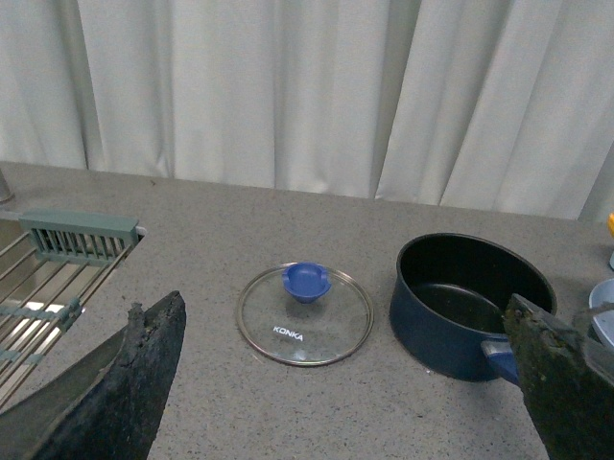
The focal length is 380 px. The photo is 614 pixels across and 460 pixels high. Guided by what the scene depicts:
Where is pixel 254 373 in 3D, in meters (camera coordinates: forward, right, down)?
(0.400, -0.054, 0.143)

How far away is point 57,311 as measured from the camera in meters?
0.52

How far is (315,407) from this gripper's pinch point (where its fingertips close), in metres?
0.31

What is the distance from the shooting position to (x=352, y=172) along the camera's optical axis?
28.02 inches

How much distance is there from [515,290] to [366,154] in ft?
1.13

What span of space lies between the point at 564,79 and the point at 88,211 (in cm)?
80.9

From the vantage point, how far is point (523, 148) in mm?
663

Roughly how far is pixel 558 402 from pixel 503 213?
728 mm

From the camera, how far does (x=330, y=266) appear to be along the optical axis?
561mm

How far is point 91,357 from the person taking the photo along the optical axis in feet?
0.24

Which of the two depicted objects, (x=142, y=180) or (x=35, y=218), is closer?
(x=35, y=218)

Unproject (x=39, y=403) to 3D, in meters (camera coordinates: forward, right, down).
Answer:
(0.062, -0.043, 0.027)

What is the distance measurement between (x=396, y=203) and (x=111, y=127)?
557 mm

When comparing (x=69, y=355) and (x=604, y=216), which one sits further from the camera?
(x=604, y=216)

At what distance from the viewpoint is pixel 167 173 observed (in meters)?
0.77

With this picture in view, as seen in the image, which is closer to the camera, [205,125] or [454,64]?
[454,64]

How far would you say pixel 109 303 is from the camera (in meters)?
0.48

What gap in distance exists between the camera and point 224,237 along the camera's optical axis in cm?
61.0

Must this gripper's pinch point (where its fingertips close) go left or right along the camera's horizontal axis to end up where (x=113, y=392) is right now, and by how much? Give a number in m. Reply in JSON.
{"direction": "left", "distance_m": 0.045}

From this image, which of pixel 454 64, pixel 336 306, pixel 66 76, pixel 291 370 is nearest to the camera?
pixel 291 370

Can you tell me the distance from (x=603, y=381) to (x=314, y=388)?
348 mm

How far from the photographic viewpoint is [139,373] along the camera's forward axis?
0.248ft

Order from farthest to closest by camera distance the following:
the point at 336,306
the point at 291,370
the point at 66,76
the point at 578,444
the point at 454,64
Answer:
the point at 66,76 > the point at 454,64 > the point at 336,306 > the point at 291,370 > the point at 578,444

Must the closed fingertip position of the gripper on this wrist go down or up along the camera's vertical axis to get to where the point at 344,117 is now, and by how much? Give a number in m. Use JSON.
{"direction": "up", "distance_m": 0.222}

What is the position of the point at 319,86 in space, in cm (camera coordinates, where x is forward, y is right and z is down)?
(64.1, 2.3, -25.1)

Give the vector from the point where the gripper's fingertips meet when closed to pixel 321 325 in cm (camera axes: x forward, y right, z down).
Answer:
(35.9, 0.8, 8.9)

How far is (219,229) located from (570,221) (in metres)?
0.65
